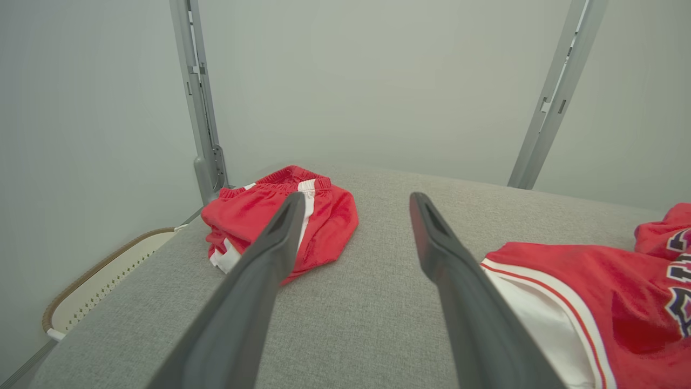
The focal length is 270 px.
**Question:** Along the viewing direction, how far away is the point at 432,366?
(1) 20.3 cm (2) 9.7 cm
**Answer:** (1)

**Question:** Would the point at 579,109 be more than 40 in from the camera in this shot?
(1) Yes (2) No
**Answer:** (2)

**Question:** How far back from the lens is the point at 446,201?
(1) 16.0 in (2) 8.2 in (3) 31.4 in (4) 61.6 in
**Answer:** (1)

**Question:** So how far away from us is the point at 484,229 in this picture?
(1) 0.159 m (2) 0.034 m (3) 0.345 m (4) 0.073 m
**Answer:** (3)

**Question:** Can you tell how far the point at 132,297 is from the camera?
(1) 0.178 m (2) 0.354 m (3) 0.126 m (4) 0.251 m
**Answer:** (4)

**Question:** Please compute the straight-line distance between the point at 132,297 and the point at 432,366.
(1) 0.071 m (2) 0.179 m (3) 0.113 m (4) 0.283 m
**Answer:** (4)

